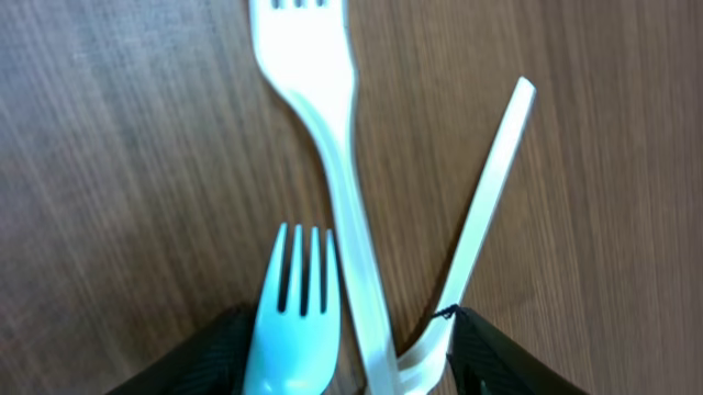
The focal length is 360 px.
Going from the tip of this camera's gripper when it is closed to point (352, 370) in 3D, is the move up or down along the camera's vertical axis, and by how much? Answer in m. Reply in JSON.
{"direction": "down", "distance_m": 0.023}

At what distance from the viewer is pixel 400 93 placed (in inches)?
4.55

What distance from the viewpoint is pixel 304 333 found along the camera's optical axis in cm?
10.0

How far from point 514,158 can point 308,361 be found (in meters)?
0.108

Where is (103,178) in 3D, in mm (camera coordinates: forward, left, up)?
(82, 58, 5)

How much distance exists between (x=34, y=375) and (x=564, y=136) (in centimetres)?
19.3

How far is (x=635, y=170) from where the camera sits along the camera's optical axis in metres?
0.184

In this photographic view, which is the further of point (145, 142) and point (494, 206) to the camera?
point (494, 206)

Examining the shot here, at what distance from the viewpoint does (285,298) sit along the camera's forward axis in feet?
0.337

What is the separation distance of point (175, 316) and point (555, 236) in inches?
6.01

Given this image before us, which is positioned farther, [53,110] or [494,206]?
[494,206]

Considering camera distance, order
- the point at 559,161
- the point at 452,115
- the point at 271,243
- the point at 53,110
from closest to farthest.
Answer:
the point at 53,110 → the point at 271,243 → the point at 452,115 → the point at 559,161

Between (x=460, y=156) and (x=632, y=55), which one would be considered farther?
(x=632, y=55)

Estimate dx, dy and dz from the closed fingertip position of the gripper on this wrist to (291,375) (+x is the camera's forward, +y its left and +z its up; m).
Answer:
(0.001, 0.016, -0.015)

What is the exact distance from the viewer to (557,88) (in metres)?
0.150

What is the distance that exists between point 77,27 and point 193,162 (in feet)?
0.122

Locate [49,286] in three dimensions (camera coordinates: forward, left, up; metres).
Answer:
(0.079, 0.068, -0.020)

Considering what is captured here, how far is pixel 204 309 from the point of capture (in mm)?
94

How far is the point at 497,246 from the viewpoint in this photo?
142 millimetres

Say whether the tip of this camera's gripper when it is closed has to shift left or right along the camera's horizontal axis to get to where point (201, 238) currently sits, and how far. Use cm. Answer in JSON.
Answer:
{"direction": "left", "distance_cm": 3.8}

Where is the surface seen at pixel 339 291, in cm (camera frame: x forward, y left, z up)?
(11.2, 0.4, -2.9)

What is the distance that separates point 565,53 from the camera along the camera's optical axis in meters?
0.150

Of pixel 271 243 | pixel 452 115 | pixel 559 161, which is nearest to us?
pixel 271 243

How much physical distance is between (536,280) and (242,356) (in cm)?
12.7

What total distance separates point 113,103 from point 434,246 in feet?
0.341

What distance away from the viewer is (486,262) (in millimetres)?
140

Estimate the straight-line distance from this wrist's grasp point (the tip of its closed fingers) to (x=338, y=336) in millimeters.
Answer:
16
